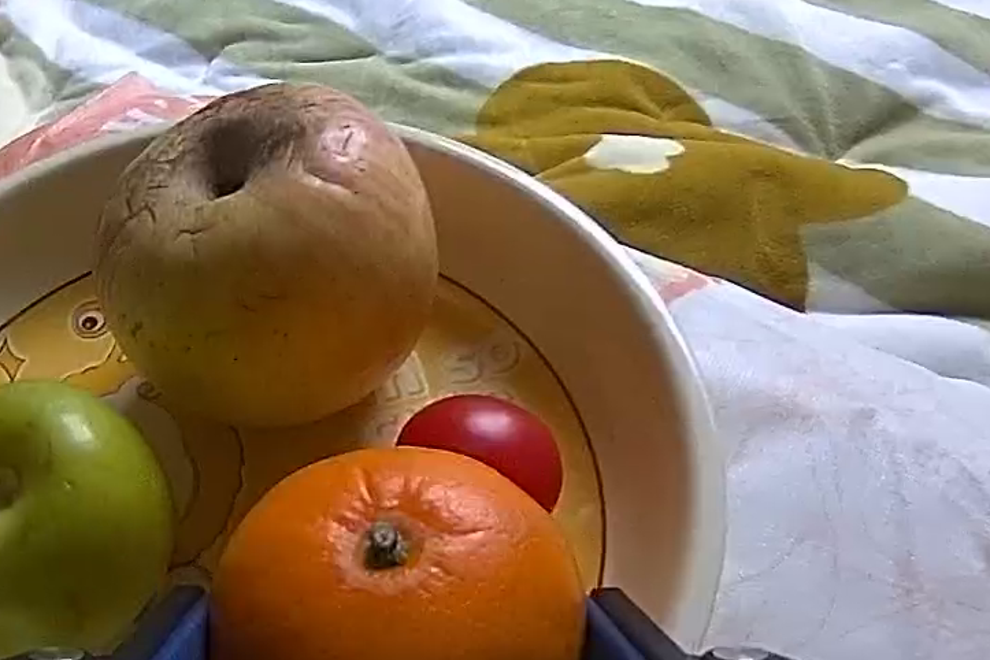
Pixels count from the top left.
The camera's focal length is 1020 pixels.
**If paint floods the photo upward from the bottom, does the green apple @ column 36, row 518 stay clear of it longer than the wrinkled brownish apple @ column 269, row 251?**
no

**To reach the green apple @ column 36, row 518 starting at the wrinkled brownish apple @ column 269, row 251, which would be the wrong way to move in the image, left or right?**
right

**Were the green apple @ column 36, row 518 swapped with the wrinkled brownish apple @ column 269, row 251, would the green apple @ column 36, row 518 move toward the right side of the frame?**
yes

